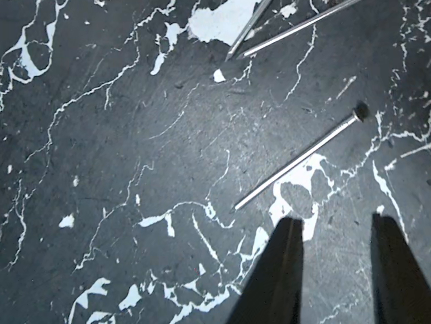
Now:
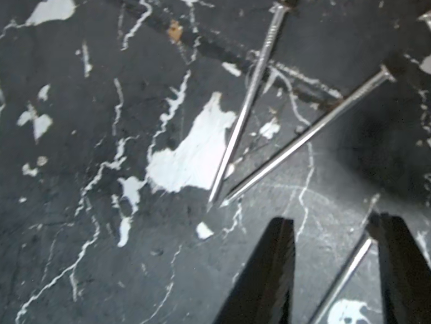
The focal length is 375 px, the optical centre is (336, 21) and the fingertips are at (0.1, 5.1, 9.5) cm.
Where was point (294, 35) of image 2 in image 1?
out of view
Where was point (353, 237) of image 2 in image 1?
[330, 105]
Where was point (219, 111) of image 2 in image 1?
out of view
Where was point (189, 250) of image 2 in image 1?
[204, 88]
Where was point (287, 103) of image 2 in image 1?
out of view
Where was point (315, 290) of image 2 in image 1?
[292, 141]
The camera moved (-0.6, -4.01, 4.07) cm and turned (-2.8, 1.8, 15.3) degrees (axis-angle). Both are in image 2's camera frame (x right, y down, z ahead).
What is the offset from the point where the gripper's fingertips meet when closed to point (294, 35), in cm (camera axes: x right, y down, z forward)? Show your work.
In image 1: out of view, so can't triangulate
Depth ≈ 12.3 cm
Right of the camera = (x - centre x) * depth / focal length = (294 - 336) * 12.3 / 375 = -1.4 cm
Down from the camera = (y - centre y) * depth / focal length = (35 - 21) * 12.3 / 375 = 0.5 cm
From the fingertips = (right, down, depth) - fingertips = (-1.4, 0.5, 12.3) - (0.1, 5.1, 9.5) = (-1.5, -4.6, 2.8) cm
Would the fingertips close on that exact spot? no
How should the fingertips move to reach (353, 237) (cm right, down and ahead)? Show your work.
In image 1: (330, 105)
Lens distortion: small
Without the rotation = (330, 105) rotated by (2.8, -1.8, -15.3) degrees = (338, 86)
Parallax in y = 86 - 237 = -151 px
Pixels from centre = 86 - 21 = 65 px
Depth = (focal length * move down - pixels from centre * move ahead) / parallax = (375 * (-4.01) - 65 * 4.07) / (-151) = (-1503.75 - 264.55) / (-151) = -1768.3 / (-151) = 11.7 cm
Right of the camera ≈ 0.5 cm
Down from the camera ≈ 6.3 cm
From the fingertips = (right, down, depth) - fingertips = (0.5, 6.3, 11.7) - (0.1, 5.1, 9.5) = (0.4, 1.2, 2.2) cm
Would the fingertips close on that exact spot? no
